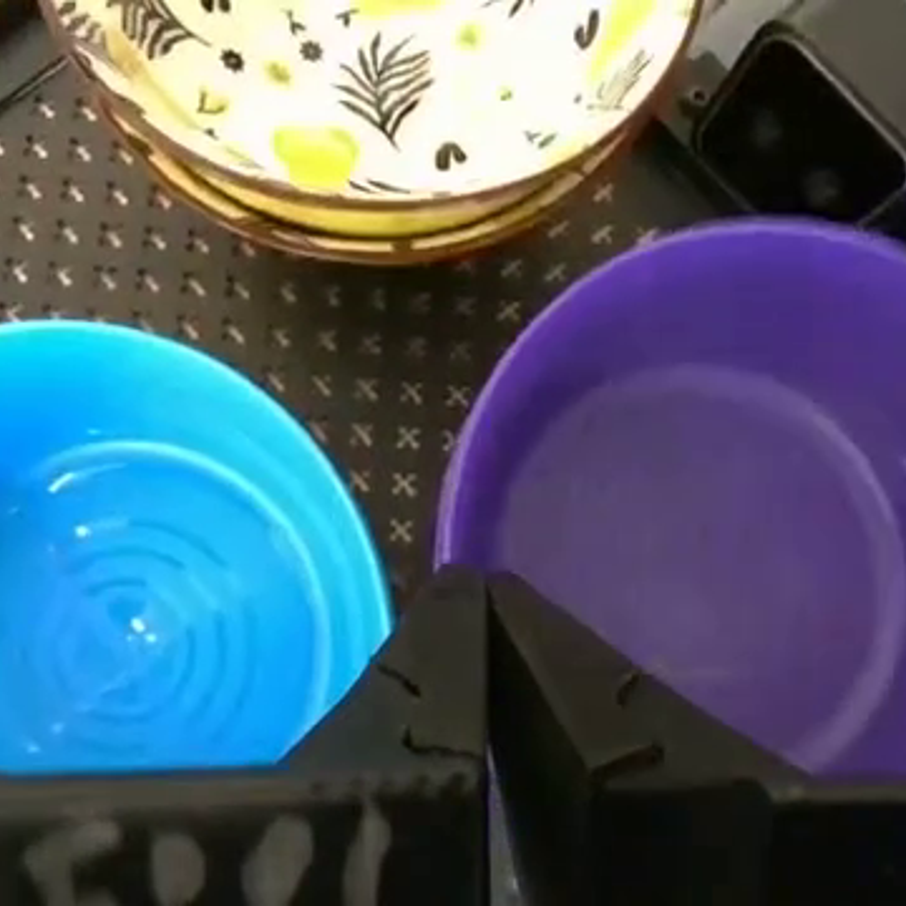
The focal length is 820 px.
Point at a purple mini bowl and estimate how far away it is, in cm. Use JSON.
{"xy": [781, 466], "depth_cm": 18.2}
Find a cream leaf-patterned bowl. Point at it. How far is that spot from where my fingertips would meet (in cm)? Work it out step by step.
Where the fingertips would meet: at (493, 603), depth ≈ 11.0 cm
Cream leaf-patterned bowl: at (378, 117), depth ≈ 18.5 cm
Forward = object depth - fingertip depth = 18.5 - 11.0 = 7.5 cm
Right of the fingertips ≈ -1.9 cm
Down from the fingertips ≈ -9.7 cm
Total distance = sqrt(forward^2 + right^2 + down^2) = sqrt(7.5^2 + (-1.9)^2 + (-9.7)^2) = 12.4 cm
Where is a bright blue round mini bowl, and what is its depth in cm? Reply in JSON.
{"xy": [39, 577], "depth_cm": 17.9}
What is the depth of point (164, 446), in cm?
17.6
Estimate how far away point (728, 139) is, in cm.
18.9
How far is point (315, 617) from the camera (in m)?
0.18
